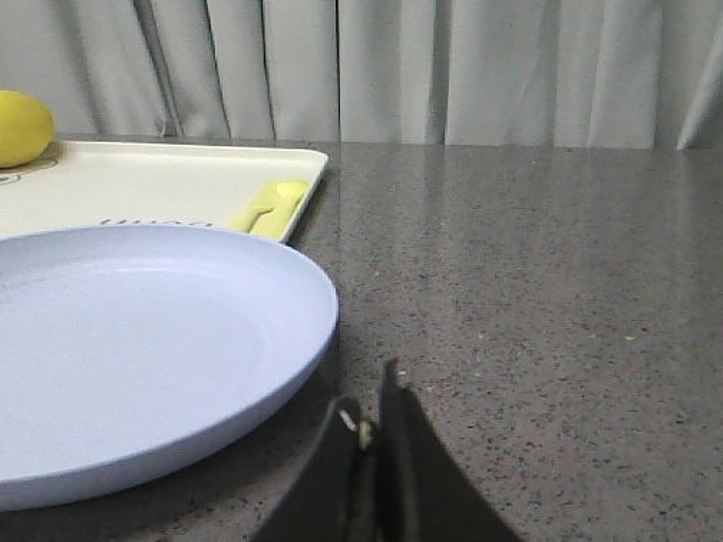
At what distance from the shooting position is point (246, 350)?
33.1cm

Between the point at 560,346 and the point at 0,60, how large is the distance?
27.15 inches

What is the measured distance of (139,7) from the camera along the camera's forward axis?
719 millimetres

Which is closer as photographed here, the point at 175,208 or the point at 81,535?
the point at 81,535

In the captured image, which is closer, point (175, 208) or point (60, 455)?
point (60, 455)

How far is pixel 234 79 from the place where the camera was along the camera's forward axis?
751mm

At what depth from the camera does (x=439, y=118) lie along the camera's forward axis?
74.0cm

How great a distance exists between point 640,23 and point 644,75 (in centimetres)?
5.0

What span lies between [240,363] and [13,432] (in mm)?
93

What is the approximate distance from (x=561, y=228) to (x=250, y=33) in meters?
0.406

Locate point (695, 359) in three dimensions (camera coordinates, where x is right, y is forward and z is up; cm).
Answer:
(15.6, 33.3, -4.1)

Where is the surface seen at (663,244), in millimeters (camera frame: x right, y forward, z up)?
(201, 472, 18)

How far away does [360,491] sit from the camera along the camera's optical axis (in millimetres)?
85

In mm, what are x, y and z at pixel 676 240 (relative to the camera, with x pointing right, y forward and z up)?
(213, 480, 21)

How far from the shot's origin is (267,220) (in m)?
0.492

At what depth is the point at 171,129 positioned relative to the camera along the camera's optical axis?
2.541ft

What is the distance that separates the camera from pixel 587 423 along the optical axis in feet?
0.937

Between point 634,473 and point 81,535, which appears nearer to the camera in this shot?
point 81,535

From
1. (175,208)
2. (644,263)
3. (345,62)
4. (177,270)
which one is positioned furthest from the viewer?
(345,62)

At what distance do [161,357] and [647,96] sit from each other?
1.857 feet

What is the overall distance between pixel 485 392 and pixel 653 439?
0.067 m

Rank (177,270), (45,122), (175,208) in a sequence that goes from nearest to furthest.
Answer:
(177,270) → (175,208) → (45,122)

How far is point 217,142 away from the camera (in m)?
0.751
